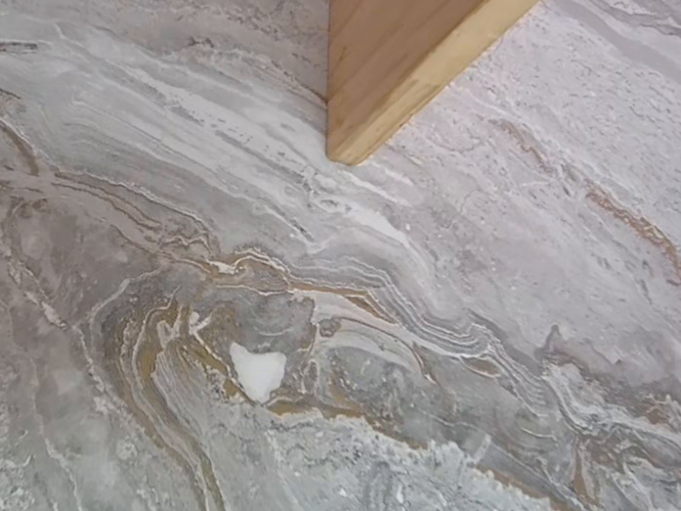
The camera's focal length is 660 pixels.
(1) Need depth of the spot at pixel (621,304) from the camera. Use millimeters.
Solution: 326 mm
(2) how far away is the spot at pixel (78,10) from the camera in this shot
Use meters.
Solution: 0.245 m
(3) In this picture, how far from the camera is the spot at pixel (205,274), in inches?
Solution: 9.3 in
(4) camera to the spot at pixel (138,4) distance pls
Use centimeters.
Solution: 25.9 cm
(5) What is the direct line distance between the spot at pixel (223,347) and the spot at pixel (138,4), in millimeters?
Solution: 137 mm
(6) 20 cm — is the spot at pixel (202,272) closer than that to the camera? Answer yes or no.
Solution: no
